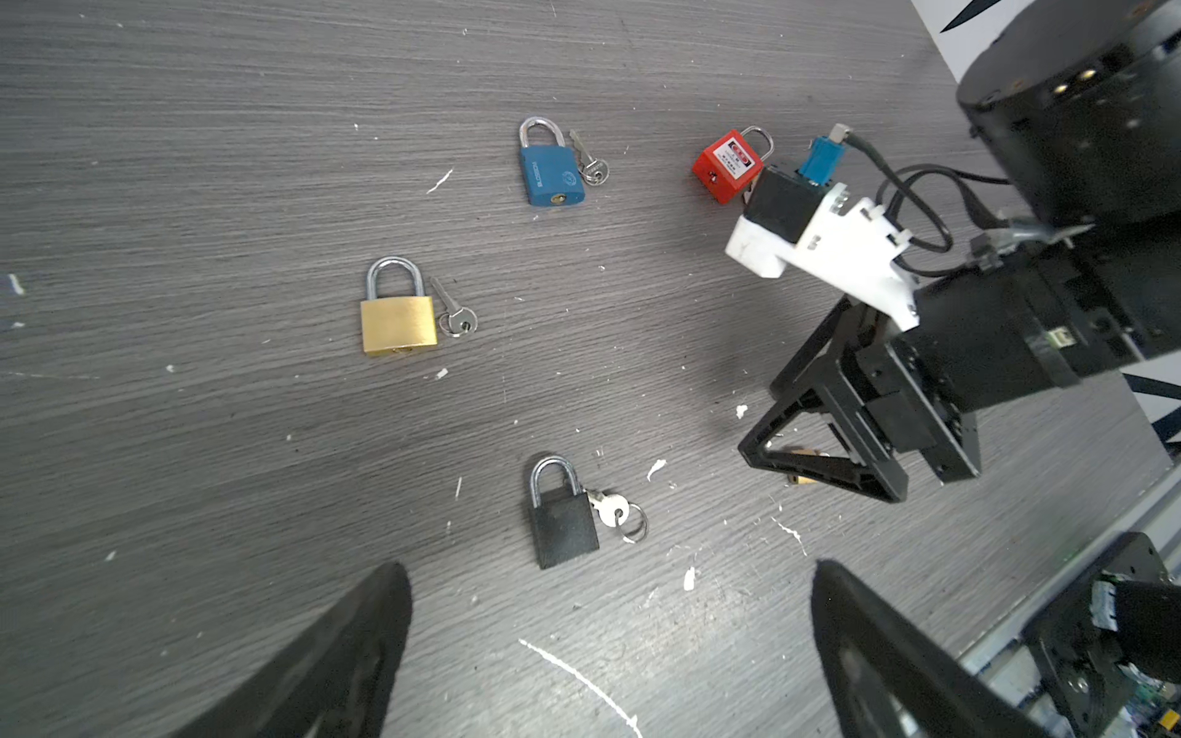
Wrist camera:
(1) From the camera's viewpoint, would 'go right of the large brass padlock at 395,318' be a good hint for finding the red padlock at 727,167?
Solution: Yes
(2) Before grasping, the arm should get the shackle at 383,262 into the image centre. Should the camera yaw right or left?
Solution: Left
(3) Would the shackle appear on the left or right if this photo were shown mirrored?
Solution: Right
